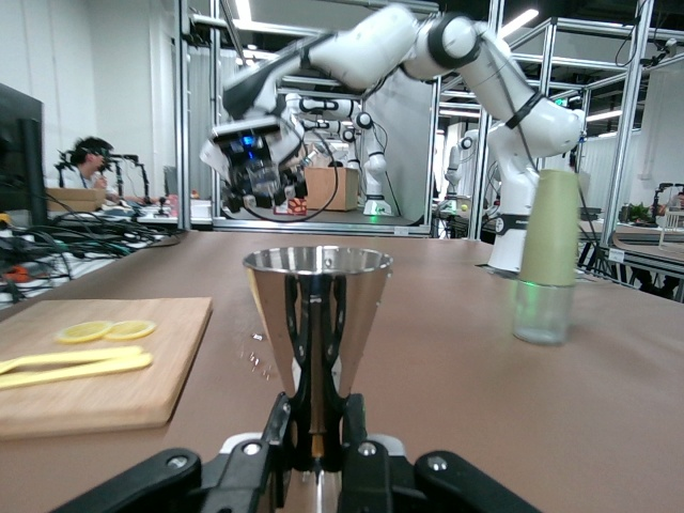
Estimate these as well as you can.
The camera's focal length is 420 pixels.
(1) Tell me if the spot at pixel (x=537, y=105) is nearer to the camera than 44 centimeters. (yes/no)
Solution: No.
(2) Tell me if the spot at pixel (x=434, y=282) is nearer to the camera than 200 centimeters. (yes/no)
Solution: Yes.
(3) Tell me if the spot at pixel (x=244, y=122) is nearer to the camera than 30 centimeters. (yes/no)
Solution: No.
(4) Tell me if the spot at pixel (x=326, y=364) is nearer to the camera than 30 centimeters. (yes/no)
Solution: Yes.
(5) Tell me if the spot at pixel (x=588, y=295) is nearer to the camera than 50 centimeters. (yes/no)
Solution: No.
(6) Tell me if the spot at pixel (x=231, y=472) is nearer to the camera than 20 centimeters. (yes/no)
Solution: Yes.
(7) depth from camera for the spot at pixel (x=653, y=445)
In centimeters, please.
Solution: 34.2 centimeters.
